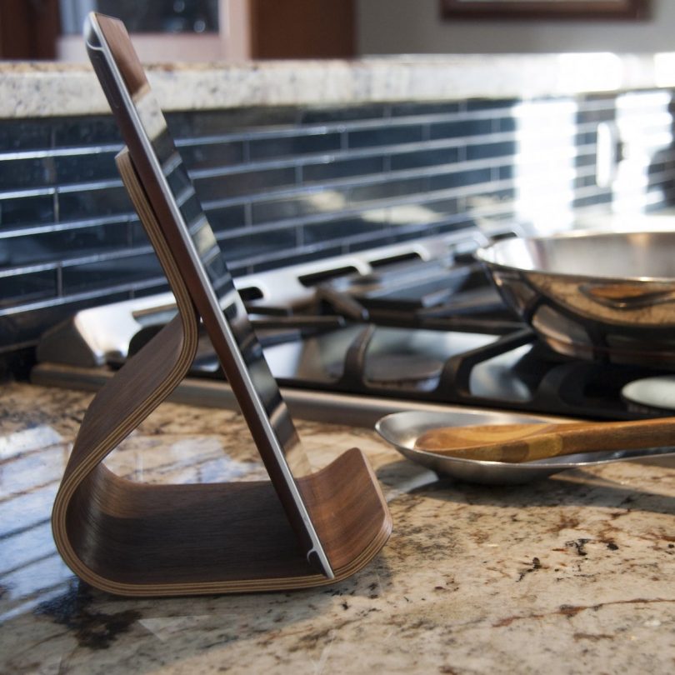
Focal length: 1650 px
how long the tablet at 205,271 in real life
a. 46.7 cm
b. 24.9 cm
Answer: b. 24.9 cm
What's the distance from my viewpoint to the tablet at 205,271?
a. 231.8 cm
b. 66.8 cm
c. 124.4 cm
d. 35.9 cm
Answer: b. 66.8 cm
